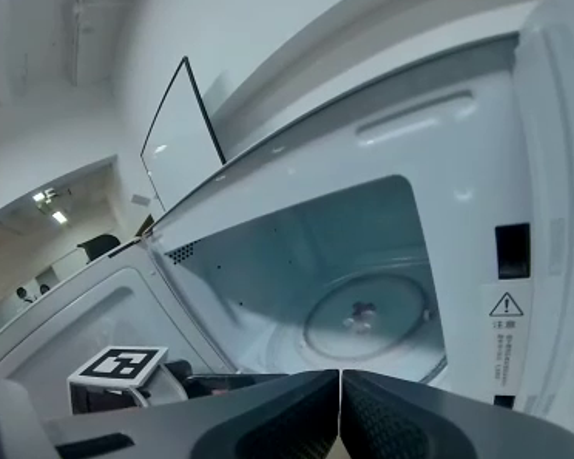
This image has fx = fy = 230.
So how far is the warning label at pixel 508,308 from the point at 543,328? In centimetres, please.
2.0 cm
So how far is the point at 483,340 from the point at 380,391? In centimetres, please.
5.6 cm
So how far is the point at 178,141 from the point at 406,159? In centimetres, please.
146.0 cm
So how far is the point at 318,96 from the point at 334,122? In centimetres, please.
100.3 cm
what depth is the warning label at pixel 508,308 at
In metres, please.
0.061 m
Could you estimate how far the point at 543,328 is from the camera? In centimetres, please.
5.2 cm
